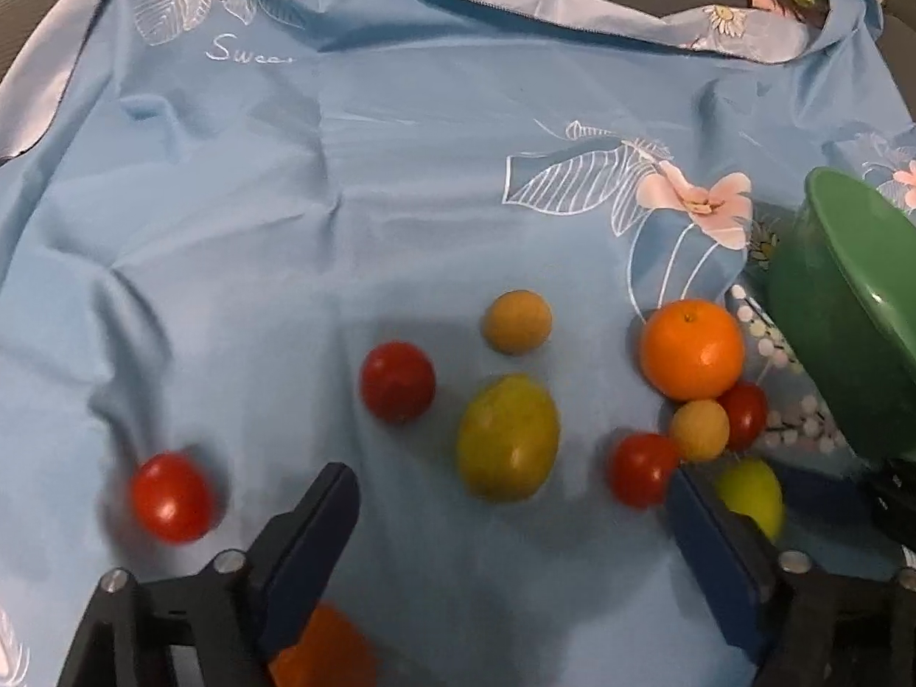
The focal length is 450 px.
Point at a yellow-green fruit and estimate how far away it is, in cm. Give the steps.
Position in the image: (508, 437)
Edge pixels: (503, 502), (513, 373)
Apparent size = sqrt((513 - 503)^2 + (502 - 373)^2) = 129 px
Real size ≈ 4.3 cm
Depth = focal length * real size / apparent size = 450 * 4.3 / 129 = 15.0 cm
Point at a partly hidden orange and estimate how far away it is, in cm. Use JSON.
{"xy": [326, 671], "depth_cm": 8.8}
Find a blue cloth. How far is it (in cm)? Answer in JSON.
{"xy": [370, 178], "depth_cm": 19.3}
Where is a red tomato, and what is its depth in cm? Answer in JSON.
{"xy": [171, 507], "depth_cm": 10.6}
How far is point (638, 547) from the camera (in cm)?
15.7
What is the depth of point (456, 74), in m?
0.322
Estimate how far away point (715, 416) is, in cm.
16.6
